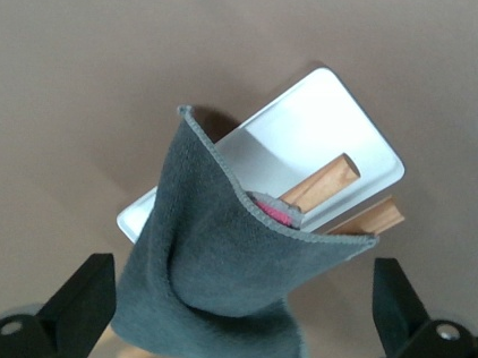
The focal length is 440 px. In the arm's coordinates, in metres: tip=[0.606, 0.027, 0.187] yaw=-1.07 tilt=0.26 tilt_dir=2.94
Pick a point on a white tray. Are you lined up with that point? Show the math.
White tray: at (316, 122)
Going straight down, the gripper lands at: (275, 200)
Offset right in the image ~ 0.011 m
Offset up in the image ~ 0.003 m
Image right, in the arm's axes = (cos(yaw), sin(yaw)) = (cos(-1.07), sin(-1.07)) = (0.480, -0.877)
Image up, in the arm's axes = (-sin(yaw), cos(yaw)) = (0.877, 0.480)
Move = offset right * image right + offset up * image up = 0.011 * (0.480, -0.877) + 0.003 * (0.877, 0.480) = (0.008, -0.008) m
Target = tip + move = (0.606, 0.027) + (0.008, -0.008) = (0.614, 0.019) m
Distance to move = sqrt(0.008**2 + (-0.008)**2) = 0.011 m
Lined up (within 0.02 m)? 0.011 < 0.02, so yes
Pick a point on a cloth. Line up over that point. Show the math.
Cloth: at (213, 269)
Going straight down, the gripper lands at: (275, 200)
Offset right in the image ~ -0.033 m
Offset up in the image ~ -0.039 m
Image right, in the arm's axes = (cos(yaw), sin(yaw)) = (cos(-1.07), sin(-1.07)) = (0.480, -0.877)
Image up, in the arm's axes = (-sin(yaw), cos(yaw)) = (0.877, 0.480)
Move = offset right * image right + offset up * image up = -0.033 * (0.480, -0.877) + (-0.039) * (0.877, 0.480) = (-0.050, 0.010) m
Target = tip + move = (0.606, 0.027) + (-0.050, 0.010) = (0.556, 0.037) m
Distance to move = sqrt((-0.050)**2 + 0.010**2) = 0.051 m
Lined up already (within 0.02 m)? 0.051 >= 0.02, so no
